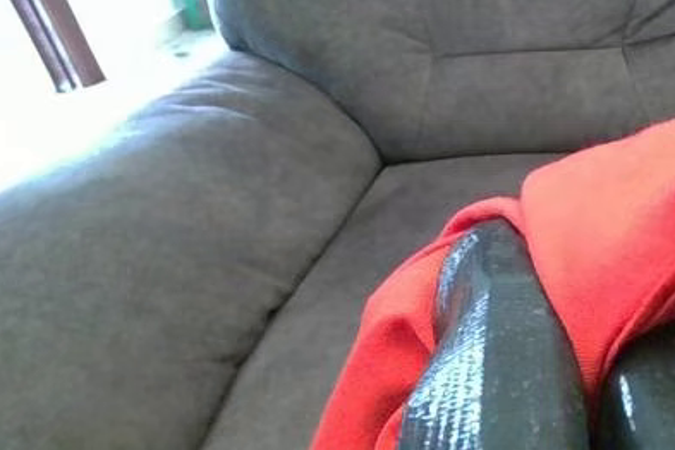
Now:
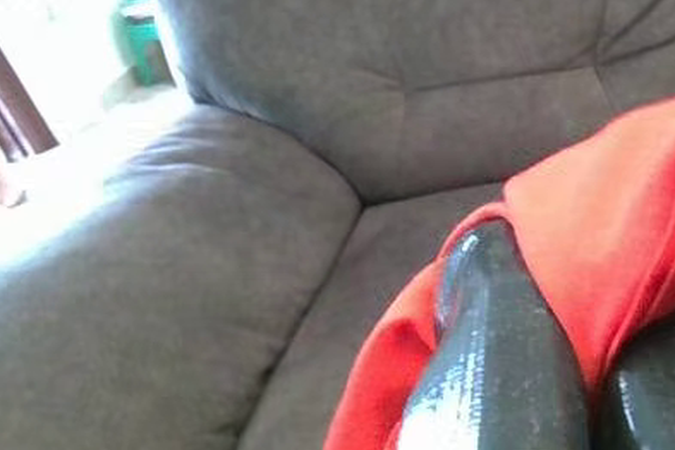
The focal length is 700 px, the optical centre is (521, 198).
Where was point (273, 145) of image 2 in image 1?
[301, 96]
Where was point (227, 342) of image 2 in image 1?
[236, 279]
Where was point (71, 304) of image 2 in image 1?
[93, 227]
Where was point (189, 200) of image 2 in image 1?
[215, 141]
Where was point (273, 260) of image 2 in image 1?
[289, 206]
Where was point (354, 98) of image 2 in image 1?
[383, 58]
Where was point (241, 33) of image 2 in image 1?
out of view
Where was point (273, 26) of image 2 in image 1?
out of view
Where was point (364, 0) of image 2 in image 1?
out of view
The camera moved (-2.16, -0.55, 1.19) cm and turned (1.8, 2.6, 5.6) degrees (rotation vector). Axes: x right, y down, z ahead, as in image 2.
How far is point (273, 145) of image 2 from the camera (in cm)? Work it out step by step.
In image 1: (301, 96)
Lens distortion: small
With the camera's turn undone = (301, 96) rotated by (-1.8, -2.6, -5.6) degrees = (258, 141)
Disparity in x = 258 - 273 = -15 px
Pixels from centre = 258 - 521 = -263 px
Depth = (focal length * move right - pixels from centre * move ahead) / disparity = (700 * (-2.16) - (-263) * 1.19) / (-15) = (-1512 - (-312.97)) / (-15) = -1199.03 / (-15) = 79.9 cm
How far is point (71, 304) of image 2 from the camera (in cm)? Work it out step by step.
In image 1: (93, 227)
Lens distortion: small
With the camera's turn undone = (93, 227) rotated by (-1.8, -2.6, -5.6) degrees = (53, 295)
Disparity in x = 53 - 71 = -18 px
Pixels from centre = 53 - 521 = -468 px
Depth = (focal length * move right - pixels from centre * move ahead) / disparity = (700 * (-2.16) - (-468) * 1.19) / (-18) = (-1512 - (-556.92)) / (-18) = -955.08 / (-18) = 53.1 cm
